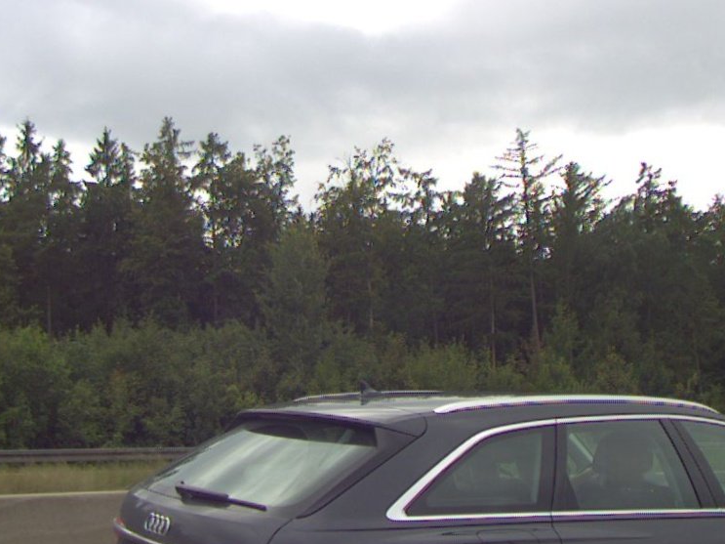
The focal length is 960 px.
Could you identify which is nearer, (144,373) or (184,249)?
(144,373)

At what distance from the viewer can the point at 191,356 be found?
170 ft

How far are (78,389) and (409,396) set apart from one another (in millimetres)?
16910

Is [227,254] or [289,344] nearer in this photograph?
[289,344]

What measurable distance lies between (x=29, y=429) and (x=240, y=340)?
15.2 m

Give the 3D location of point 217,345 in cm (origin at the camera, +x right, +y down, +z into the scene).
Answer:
(-817, 394, 5299)

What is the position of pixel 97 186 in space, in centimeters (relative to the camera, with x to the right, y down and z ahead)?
(-2186, -676, 7820)

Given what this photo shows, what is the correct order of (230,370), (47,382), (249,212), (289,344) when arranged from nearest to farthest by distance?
(47,382), (230,370), (289,344), (249,212)

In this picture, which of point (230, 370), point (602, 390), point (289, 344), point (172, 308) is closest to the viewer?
point (230, 370)

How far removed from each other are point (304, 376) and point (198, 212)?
3015 cm

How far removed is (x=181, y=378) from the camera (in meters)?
47.8

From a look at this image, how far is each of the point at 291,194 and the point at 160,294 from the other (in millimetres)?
14449

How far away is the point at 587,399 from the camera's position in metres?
60.1

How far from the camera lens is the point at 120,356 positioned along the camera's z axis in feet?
156

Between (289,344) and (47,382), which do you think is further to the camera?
(289,344)

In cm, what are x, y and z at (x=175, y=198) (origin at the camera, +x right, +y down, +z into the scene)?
(-1491, -545, 7568)

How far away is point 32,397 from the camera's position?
40878 millimetres

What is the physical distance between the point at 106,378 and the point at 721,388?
51912mm

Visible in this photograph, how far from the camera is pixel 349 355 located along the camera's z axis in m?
53.2

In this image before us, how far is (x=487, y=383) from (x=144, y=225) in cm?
3382

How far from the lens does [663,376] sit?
79.6 meters

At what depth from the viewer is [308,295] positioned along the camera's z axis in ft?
169

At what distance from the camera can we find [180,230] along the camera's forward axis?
244 feet
